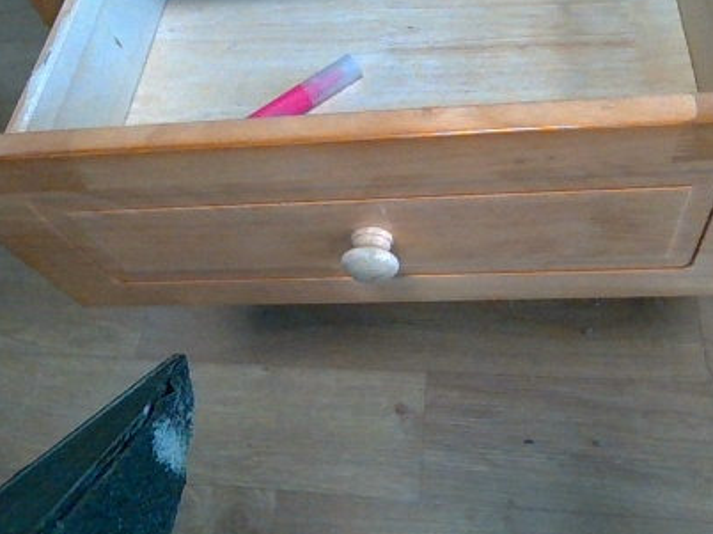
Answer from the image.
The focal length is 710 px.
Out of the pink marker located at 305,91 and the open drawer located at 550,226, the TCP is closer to the open drawer.
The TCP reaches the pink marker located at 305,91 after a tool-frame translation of 6.8 cm left, 7.1 cm down and 30.7 cm forward.
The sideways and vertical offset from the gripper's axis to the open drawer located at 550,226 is 5.1 cm right and 8.3 cm down.
